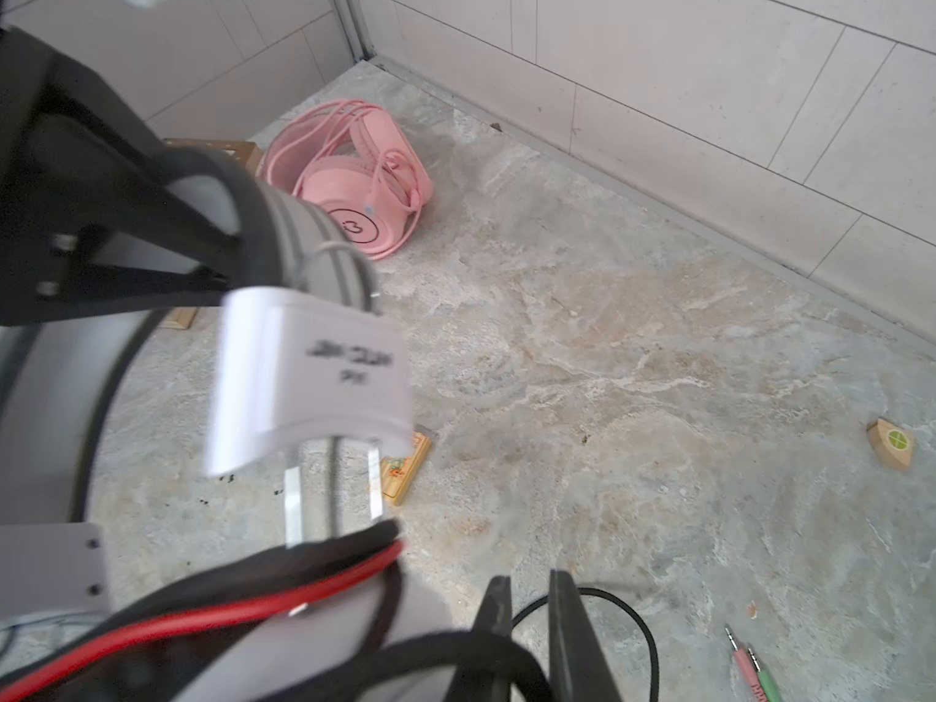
Holding the gripper still, which way must the pink headphones be shifted, right or left as the camera sees it, to end up at the gripper?
Answer:
right
After a left-right flip of the image, is the small printed wooden block located at <890, 439> to the right or left of the pink headphones?
Answer:
left
To shove the small printed wooden block located at <890, 439> toward the middle of the image, which side of it do you press on, left or right?
Answer:
right
Taking image rows numbered from the bottom, is the row of the pink headphones minus the row of the small printed wooden block located at <890, 439> negative or positive?
Answer:
positive
